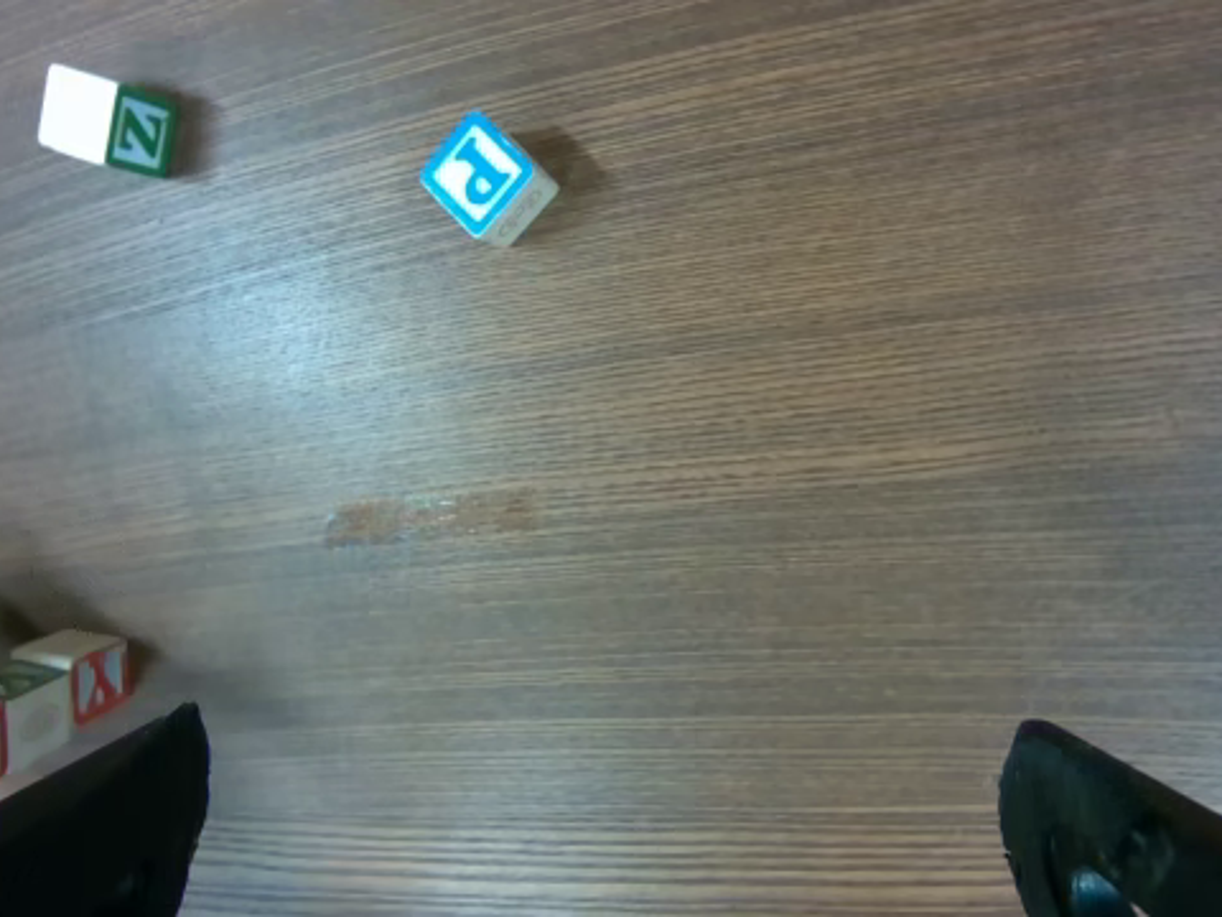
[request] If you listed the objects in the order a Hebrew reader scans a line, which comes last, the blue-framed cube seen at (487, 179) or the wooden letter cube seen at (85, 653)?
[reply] the wooden letter cube
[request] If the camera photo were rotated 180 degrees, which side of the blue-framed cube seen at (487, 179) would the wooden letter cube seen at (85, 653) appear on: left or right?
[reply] right
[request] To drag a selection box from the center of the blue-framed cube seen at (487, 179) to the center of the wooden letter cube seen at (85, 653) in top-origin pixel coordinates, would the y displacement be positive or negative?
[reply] positive
